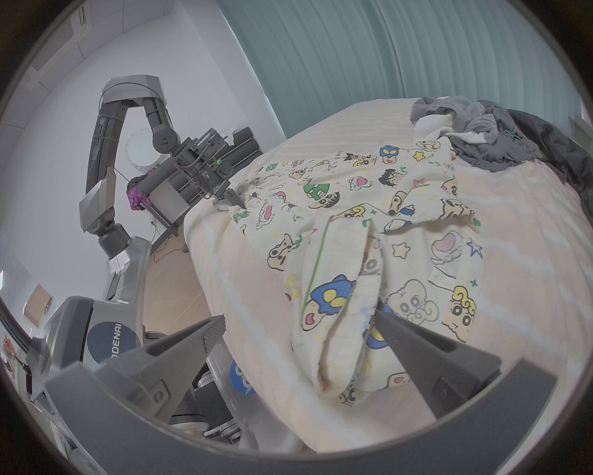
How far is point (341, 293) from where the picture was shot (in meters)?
0.116

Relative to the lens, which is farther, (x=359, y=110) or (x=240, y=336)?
(x=359, y=110)

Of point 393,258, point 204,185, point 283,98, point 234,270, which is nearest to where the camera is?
point 393,258

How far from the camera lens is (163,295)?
107.8 cm

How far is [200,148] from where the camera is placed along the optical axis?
298mm

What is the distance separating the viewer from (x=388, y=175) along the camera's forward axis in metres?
0.244

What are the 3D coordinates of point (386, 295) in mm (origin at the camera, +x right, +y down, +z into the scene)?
(86, 54, 134)

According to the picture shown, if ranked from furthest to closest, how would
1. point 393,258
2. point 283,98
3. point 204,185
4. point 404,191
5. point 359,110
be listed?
point 283,98
point 359,110
point 204,185
point 404,191
point 393,258

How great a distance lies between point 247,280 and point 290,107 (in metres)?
2.370

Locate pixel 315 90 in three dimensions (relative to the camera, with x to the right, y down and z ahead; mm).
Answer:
(211, -1620, 1369)

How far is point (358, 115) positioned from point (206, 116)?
1.877m

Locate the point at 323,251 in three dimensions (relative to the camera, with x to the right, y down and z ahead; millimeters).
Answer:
(24, 12, 138)

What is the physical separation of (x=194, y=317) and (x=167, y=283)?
0.663 metres

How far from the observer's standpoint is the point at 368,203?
203mm

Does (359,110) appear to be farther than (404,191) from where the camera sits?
Yes

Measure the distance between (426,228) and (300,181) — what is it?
0.862 feet

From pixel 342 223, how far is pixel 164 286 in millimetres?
1655

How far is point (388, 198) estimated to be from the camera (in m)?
0.219

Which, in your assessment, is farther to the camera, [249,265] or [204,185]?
[204,185]

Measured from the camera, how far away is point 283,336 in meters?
0.145

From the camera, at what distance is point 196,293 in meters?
0.937

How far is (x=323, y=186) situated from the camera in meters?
0.275

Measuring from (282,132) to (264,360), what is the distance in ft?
8.648
